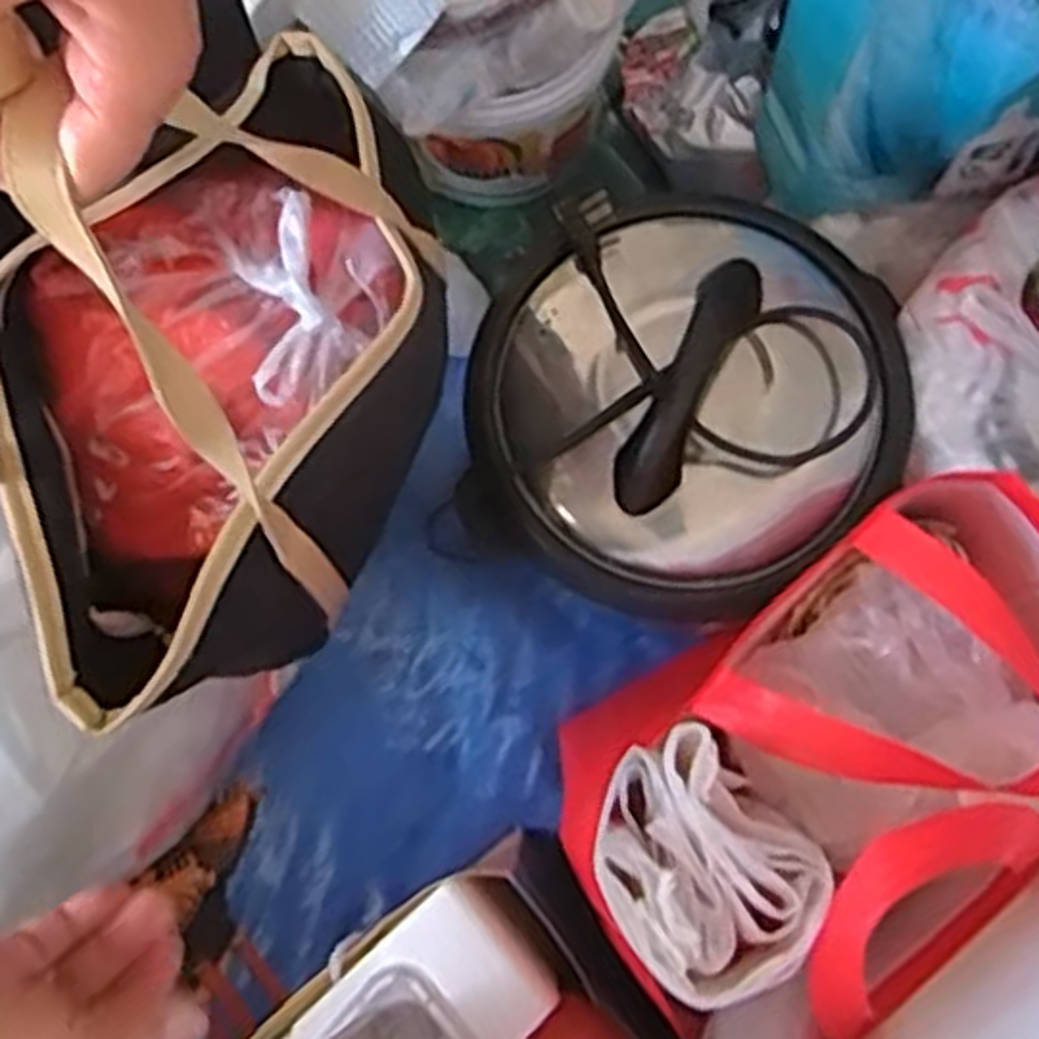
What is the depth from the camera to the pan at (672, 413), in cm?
76.7
